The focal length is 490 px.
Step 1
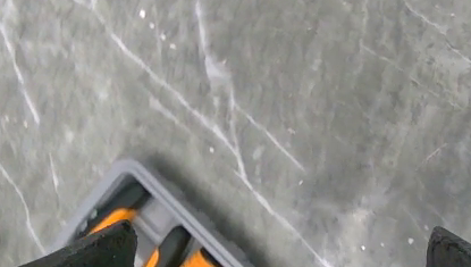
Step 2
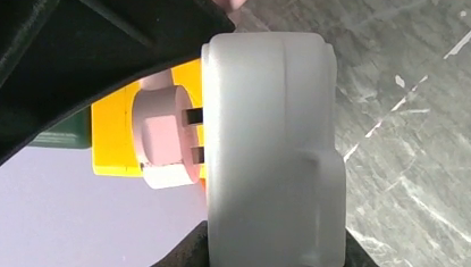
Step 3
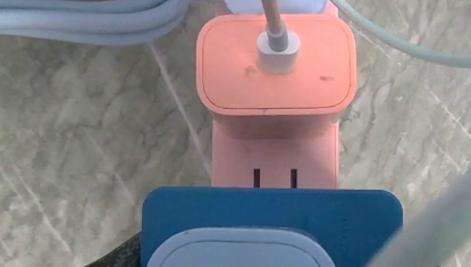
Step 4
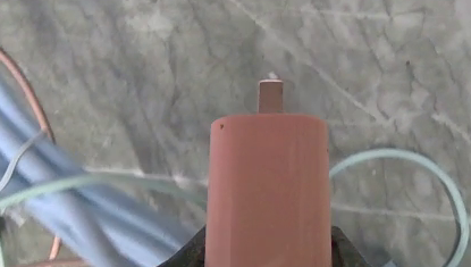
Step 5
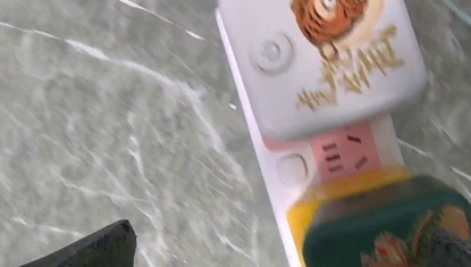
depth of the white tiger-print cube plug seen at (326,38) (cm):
15.7
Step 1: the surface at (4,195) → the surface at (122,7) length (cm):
15.2
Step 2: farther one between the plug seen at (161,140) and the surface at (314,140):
plug seen at (161,140)
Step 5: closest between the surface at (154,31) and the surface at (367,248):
surface at (367,248)
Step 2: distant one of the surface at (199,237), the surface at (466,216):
surface at (466,216)
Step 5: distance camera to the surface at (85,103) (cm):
34.9
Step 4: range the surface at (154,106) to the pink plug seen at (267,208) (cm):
13.9
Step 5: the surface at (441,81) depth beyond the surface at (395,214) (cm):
13.0
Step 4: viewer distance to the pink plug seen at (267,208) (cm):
10.2
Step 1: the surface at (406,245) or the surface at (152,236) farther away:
surface at (152,236)
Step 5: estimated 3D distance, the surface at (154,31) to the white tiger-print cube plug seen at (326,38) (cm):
19.6
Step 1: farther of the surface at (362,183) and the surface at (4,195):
surface at (4,195)
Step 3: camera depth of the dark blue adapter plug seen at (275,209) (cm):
11.0
